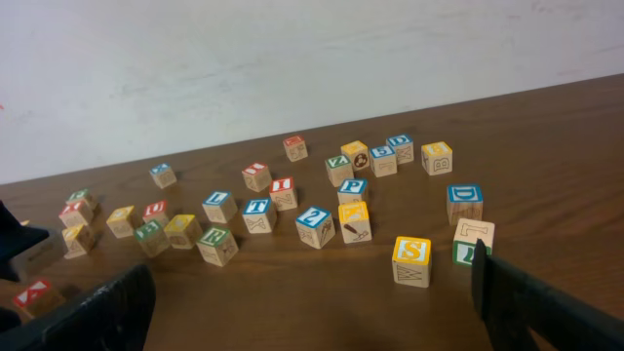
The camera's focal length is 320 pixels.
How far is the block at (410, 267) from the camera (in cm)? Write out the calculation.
Real size ~ 4.1 cm
Edge pixels: (409, 285), (414, 238)
Size in pixels = sqrt((414 - 409)**2 + (285 - 238)**2) = 47 px
Distance from the camera = focal length * real size / size in pixels = 320 * 4.1 / 47 = 27.9 cm
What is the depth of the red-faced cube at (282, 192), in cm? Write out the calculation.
Real size ~ 3.8 cm
Edge pixels: (280, 180), (285, 209)
Size in pixels = sqrt((285 - 280)**2 + (209 - 180)**2) = 29 px
Distance from the camera = focal length * real size / size in pixels = 320 * 3.8 / 29 = 41.9 cm
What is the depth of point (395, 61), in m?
0.557
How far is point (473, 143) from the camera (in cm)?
46.0
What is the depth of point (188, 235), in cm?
38.2
